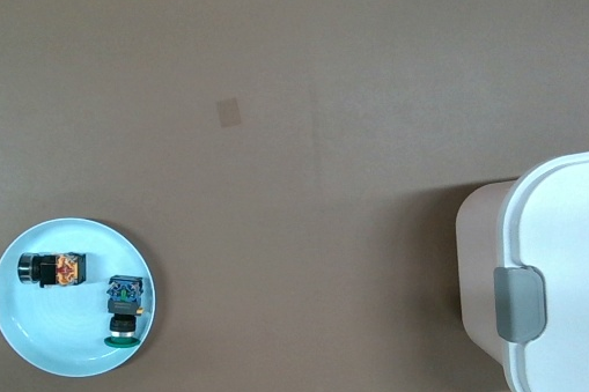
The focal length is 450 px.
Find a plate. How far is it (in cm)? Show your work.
Location: (54, 326)
Opposite edges: (73, 219), (73, 376)
Size in pixels = 376 - 219 = 157 px
Physical size: about 18.3 cm
Depth = focal length * physical size / size in pixels = 450 * 18.3 / 157 = 52.5 cm
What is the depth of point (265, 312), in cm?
53.0
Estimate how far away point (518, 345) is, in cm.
37.9
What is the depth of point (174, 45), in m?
0.495
